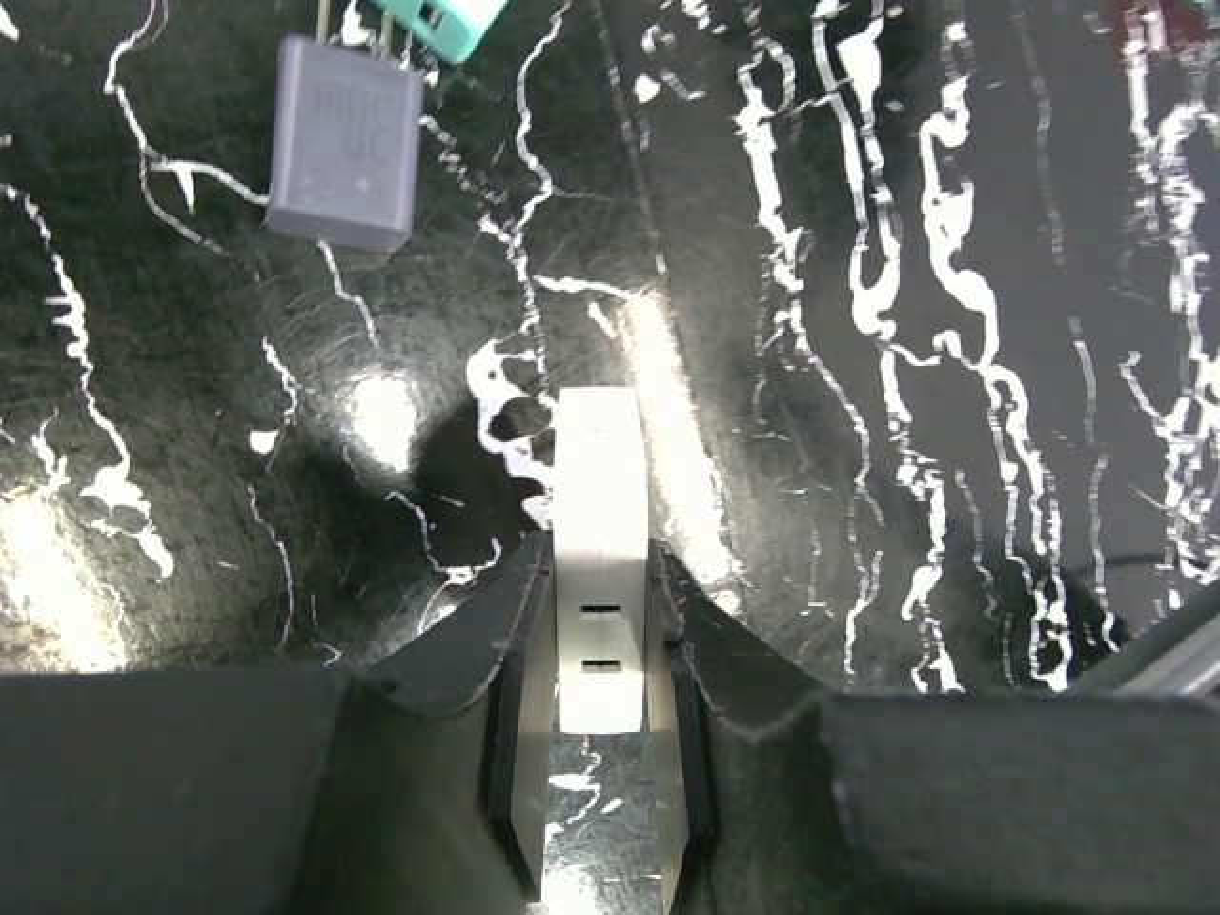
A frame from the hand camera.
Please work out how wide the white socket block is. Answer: 16 millimetres.
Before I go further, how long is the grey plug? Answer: 39 millimetres.
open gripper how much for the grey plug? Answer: 27 millimetres.
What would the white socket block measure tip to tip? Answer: 69 millimetres.
